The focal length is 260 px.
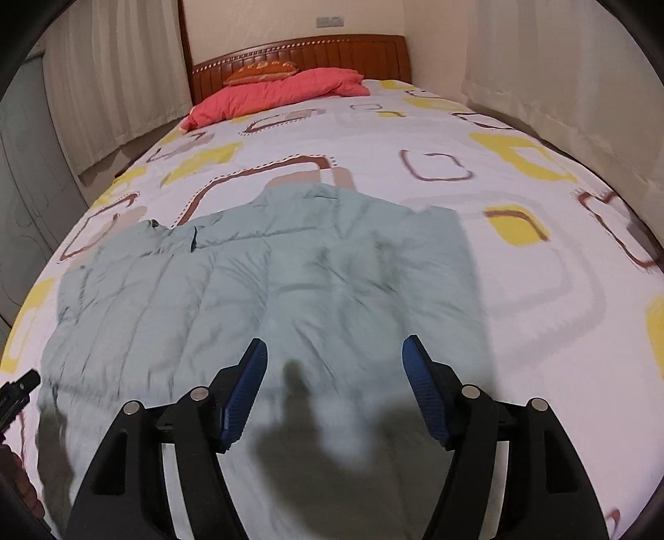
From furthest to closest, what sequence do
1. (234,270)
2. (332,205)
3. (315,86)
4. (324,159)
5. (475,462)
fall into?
(315,86), (324,159), (332,205), (234,270), (475,462)

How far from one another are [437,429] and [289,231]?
0.22 meters

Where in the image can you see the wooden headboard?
(332, 50)

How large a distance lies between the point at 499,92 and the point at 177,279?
962 mm

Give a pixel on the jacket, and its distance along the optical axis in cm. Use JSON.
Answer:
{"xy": [290, 270], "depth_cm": 21.5}

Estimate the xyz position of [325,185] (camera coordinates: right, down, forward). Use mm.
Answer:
(-13, -111, 289)

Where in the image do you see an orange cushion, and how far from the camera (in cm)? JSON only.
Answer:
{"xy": [261, 71], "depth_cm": 88.2}

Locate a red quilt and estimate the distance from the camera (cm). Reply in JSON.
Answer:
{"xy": [282, 93], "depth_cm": 88.0}

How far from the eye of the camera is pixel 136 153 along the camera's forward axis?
128.0 centimetres

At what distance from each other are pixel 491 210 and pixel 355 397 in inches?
10.92

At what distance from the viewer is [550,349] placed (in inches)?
5.96

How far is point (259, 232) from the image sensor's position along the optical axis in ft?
0.82

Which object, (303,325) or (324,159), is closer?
(303,325)

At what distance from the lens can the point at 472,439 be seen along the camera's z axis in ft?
0.17

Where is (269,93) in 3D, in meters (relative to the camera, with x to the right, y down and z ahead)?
(-0.298, -0.829, 0.889)

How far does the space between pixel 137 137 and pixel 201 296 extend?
193.2 centimetres

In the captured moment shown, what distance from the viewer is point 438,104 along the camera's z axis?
76.6 centimetres

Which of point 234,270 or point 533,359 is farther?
point 234,270

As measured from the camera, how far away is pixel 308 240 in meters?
0.24

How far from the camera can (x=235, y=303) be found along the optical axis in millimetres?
195

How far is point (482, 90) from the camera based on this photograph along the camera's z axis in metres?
0.58
